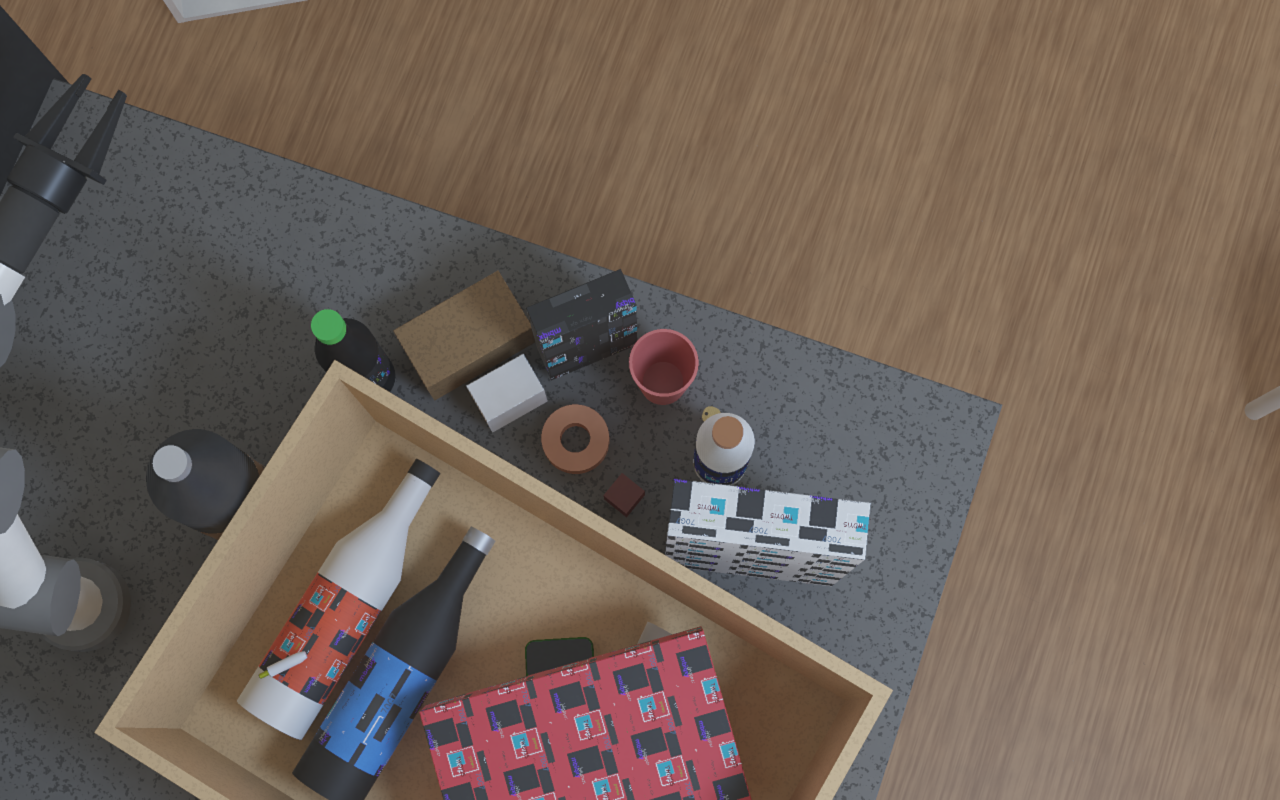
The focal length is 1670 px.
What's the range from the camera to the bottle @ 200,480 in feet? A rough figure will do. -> 5
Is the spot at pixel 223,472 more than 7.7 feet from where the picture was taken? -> No
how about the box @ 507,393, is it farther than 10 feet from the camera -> No
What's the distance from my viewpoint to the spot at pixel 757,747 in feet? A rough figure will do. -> 6
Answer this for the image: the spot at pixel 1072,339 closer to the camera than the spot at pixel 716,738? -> No
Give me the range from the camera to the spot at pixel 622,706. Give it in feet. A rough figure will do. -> 5
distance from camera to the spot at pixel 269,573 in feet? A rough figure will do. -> 6
